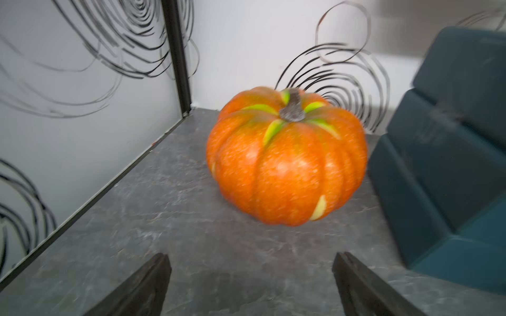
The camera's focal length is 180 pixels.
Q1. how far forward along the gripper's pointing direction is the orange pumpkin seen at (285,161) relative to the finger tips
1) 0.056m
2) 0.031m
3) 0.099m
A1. 3

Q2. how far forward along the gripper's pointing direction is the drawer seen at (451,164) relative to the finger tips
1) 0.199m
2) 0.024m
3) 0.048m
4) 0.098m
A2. 4

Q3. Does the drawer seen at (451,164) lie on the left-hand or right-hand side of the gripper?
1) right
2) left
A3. 1

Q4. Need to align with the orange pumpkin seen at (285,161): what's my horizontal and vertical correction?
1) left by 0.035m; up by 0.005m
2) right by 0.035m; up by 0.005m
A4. 2

